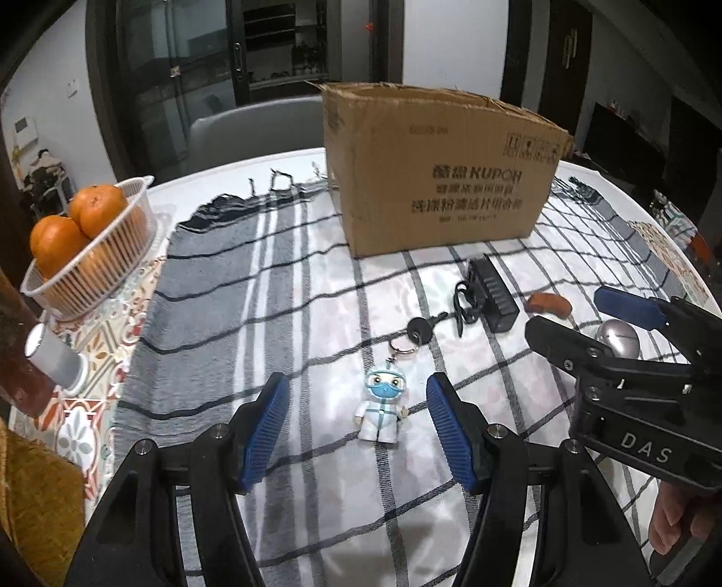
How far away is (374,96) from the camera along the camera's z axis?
0.255 meters

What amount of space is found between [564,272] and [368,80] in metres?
1.491

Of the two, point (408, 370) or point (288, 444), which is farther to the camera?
point (408, 370)

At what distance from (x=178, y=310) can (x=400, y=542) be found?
26.0 cm

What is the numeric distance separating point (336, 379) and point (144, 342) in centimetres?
17.1

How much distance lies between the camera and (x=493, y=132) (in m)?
0.179

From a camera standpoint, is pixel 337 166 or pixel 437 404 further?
pixel 337 166

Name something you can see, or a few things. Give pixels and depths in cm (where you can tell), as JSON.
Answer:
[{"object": "strap", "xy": [460, 307], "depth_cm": 21.7}, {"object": "black key", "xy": [420, 329], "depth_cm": 20.7}, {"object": "brown wooden comb", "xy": [548, 303], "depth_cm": 21.7}, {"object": "white doll keychain", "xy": [381, 408], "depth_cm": 15.7}, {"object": "grey cylinder", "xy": [56, 356]}, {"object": "open cardboard box", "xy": [437, 167], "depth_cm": 20.0}]

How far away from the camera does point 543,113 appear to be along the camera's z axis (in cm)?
173.6

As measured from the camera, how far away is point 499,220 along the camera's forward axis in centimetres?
26.2

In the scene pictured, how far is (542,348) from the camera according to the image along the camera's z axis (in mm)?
114

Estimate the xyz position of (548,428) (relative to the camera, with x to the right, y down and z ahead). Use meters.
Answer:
(0.141, 0.089, 0.154)

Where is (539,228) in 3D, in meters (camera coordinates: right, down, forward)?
(0.253, -0.109, 0.316)

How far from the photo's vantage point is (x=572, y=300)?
0.232 metres

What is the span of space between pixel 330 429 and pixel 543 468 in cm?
13.0

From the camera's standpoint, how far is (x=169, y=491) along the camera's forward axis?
0.056 metres

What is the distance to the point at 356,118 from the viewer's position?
0.161 meters

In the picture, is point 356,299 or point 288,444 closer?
point 288,444
